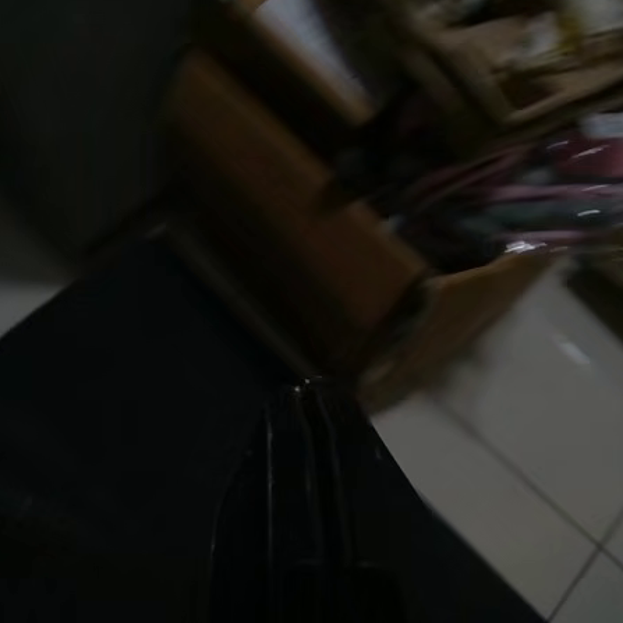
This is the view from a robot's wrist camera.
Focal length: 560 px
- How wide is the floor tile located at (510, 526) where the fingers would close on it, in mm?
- approx. 106mm
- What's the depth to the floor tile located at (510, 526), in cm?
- approx. 70.1cm
